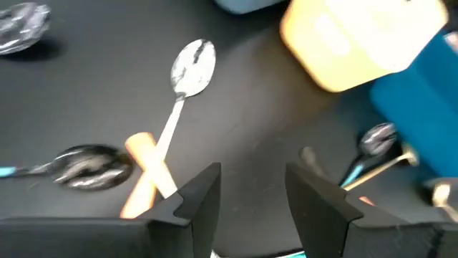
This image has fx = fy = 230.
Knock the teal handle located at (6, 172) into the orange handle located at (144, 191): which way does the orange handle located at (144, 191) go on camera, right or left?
Right.
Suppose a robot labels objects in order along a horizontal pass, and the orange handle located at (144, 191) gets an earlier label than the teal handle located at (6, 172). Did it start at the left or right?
Right.
